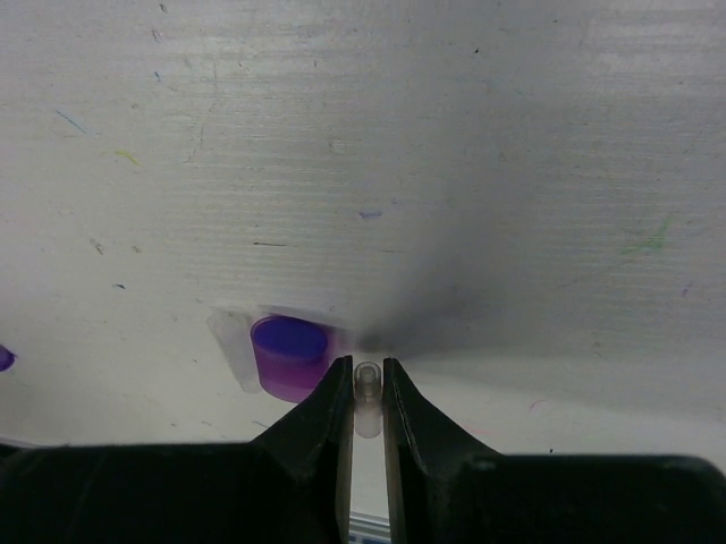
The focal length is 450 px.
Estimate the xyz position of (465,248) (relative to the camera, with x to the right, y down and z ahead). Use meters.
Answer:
(0.023, -0.007, 0.110)

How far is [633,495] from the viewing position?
0.126 ft

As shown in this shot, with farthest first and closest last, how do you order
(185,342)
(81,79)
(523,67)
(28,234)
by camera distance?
(185,342) > (28,234) > (81,79) > (523,67)

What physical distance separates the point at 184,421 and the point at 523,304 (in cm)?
21.5

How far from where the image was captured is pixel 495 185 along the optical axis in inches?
3.72

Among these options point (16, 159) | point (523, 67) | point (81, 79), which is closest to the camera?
point (523, 67)

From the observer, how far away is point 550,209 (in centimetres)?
9.6

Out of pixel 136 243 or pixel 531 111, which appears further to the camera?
pixel 136 243

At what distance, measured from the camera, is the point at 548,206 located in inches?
3.76

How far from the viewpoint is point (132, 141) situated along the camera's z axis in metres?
0.107

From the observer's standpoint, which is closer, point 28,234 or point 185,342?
point 28,234

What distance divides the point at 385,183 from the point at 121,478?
0.076m

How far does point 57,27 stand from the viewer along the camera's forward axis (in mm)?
89

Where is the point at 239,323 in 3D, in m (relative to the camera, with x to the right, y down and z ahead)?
(-0.047, 0.016, 0.160)

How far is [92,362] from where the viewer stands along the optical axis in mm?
218

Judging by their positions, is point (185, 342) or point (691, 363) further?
point (185, 342)

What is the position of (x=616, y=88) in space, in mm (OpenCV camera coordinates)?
(42, -32, 75)

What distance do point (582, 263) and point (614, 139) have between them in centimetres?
3.3

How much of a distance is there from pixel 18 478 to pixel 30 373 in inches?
10.64

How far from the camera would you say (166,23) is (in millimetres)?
83

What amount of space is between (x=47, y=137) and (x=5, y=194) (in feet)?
0.119

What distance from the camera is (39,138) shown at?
11.3 cm
